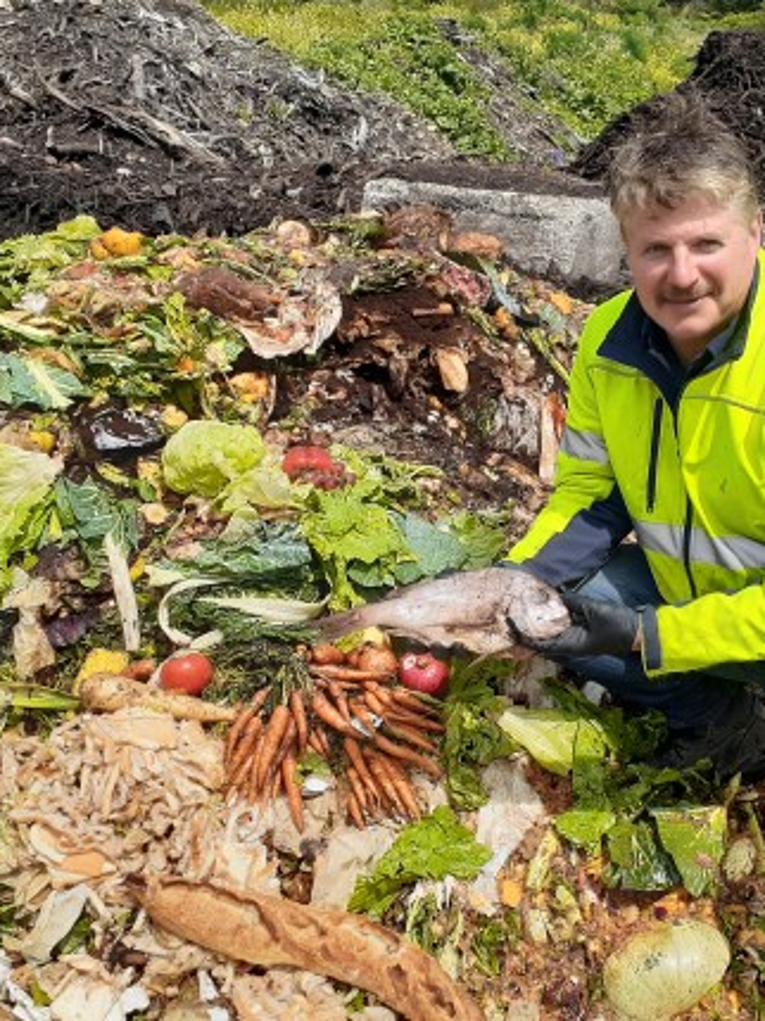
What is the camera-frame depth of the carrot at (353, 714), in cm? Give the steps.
Opposite edges: (337, 694), (372, 736)
Actual size across the line of sight ≈ 17.2 cm
Size in pixels = √((372 - 337)² + (736 - 694)²) = 55 px
Focal length ≈ 1100 px
Depth = focal length · actual size / size in pixels = 1100 · 17.2 / 55 = 344.0 cm
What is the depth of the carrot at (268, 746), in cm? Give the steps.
Opposite edges: (282, 705), (255, 797)
Actual size across the line of sight ≈ 29.5 cm
Size in pixels = √((282 - 255)² + (797 - 705)²) = 96 px
Depth = focal length · actual size / size in pixels = 1100 · 29.5 / 96 = 338.0 cm
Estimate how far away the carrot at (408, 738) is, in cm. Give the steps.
Opposite edges: (380, 726), (437, 749)
Actual size across the line of sight ≈ 19.6 cm
Size in pixels = √((437 - 380)² + (749 - 726)²) = 61 px
Depth = focal length · actual size / size in pixels = 1100 · 19.6 / 61 = 353.4 cm
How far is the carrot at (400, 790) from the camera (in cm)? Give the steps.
Opposite edges: (374, 755), (420, 815)
Actual size across the line of sight ≈ 23.5 cm
Size in pixels = √((420 - 374)² + (815 - 755)²) = 76 px
Depth = focal length · actual size / size in pixels = 1100 · 23.5 / 76 = 340.1 cm
